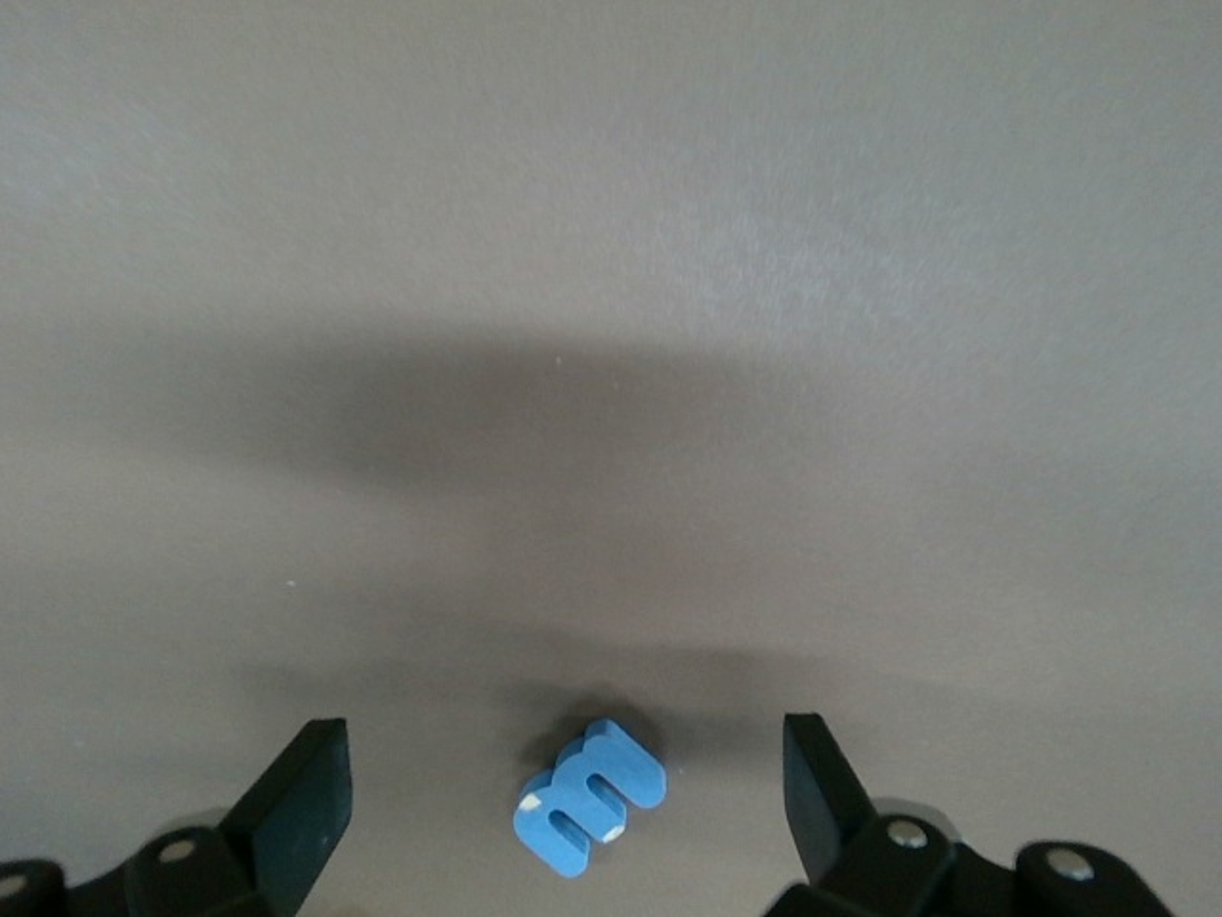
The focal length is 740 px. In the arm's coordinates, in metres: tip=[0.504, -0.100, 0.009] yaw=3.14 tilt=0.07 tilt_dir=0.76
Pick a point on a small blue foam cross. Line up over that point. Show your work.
Small blue foam cross: pixel (569, 803)
Where the gripper would land: (573, 695)
Error right in the image ~ -0.001 m
Error up in the image ~ -0.025 m
Image right, in the arm's axes = (cos(yaw), sin(yaw)) = (cos(3.14), sin(3.14)) = (-1.000, 0.002)
Image up, in the arm's axes = (-sin(yaw), cos(yaw)) = (-0.002, -1.000)
Move = error right * image right + error up * image up = -0.001 * (-1.000, 0.002) + (-0.025) * (-0.002, -1.000) = (0.001, 0.025) m
Target = tip + move = (0.504, -0.100) + (0.001, 0.025) = (0.505, -0.075) m
Length of the move = sqrt(0.001**2 + 0.025**2) = 0.025 m
Lined up already (within 0.02 m)? 0.025 >= 0.02, so no
